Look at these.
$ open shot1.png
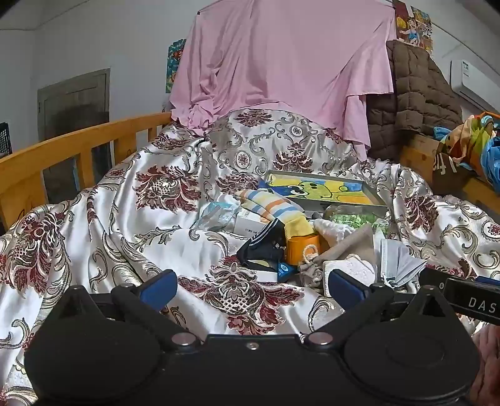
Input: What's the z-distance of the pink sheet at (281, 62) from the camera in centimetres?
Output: 113
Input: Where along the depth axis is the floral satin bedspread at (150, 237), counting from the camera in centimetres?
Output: 35
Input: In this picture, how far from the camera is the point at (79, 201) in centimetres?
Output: 34
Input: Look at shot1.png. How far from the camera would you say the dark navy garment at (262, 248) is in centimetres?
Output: 40
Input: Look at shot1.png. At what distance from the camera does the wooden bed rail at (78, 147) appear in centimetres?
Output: 43
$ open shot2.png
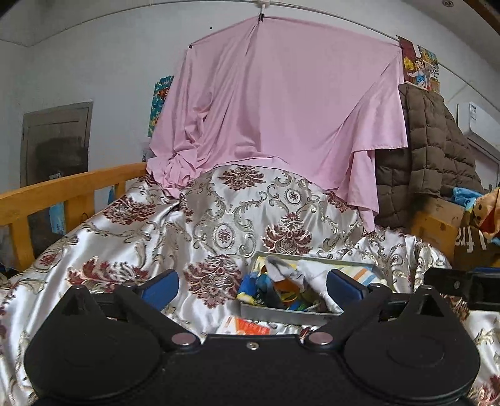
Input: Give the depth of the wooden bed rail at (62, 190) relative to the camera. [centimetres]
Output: 41
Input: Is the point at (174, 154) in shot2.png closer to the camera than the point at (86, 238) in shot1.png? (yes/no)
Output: No.
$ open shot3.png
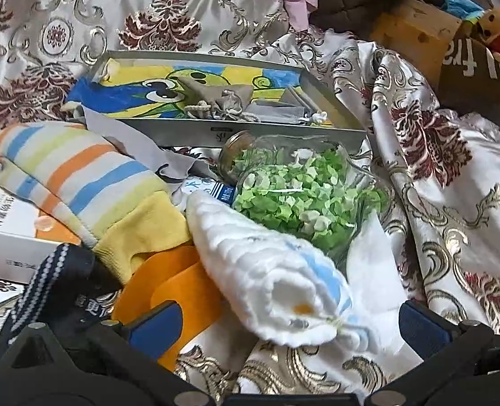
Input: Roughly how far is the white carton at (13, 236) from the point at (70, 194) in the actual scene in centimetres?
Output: 5
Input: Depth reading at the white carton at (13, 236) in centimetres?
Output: 17
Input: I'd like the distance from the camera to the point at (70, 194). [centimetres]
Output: 19
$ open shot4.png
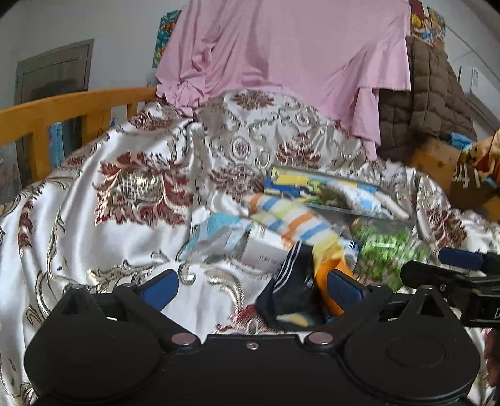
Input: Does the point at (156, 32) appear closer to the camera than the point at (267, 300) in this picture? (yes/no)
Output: No.
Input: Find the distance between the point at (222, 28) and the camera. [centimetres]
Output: 92
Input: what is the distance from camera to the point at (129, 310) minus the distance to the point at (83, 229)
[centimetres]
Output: -14
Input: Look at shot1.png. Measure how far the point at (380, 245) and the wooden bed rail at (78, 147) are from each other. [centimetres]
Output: 70
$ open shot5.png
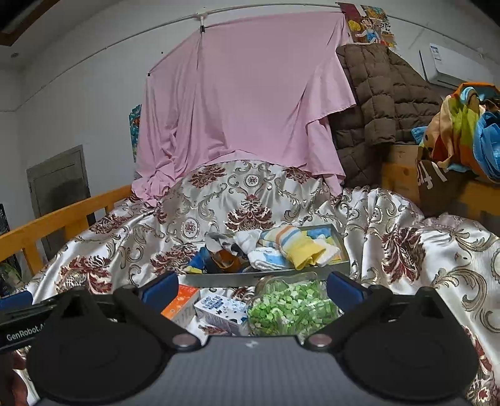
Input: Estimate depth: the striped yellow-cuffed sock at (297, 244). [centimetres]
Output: 43
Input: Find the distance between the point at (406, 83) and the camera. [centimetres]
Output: 70
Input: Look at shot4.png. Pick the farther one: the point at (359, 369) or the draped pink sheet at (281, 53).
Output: draped pink sheet at (281, 53)
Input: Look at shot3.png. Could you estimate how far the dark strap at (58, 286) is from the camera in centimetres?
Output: 14
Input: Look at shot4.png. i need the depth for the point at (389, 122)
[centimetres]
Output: 84
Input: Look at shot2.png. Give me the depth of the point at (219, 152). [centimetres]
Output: 113
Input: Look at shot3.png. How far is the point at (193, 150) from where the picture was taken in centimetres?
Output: 36
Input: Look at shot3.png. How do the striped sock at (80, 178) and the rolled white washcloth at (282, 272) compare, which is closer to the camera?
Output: rolled white washcloth
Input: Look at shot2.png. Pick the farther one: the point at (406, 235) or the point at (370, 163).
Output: point at (370, 163)
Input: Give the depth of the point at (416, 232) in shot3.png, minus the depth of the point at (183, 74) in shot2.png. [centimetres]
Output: -77
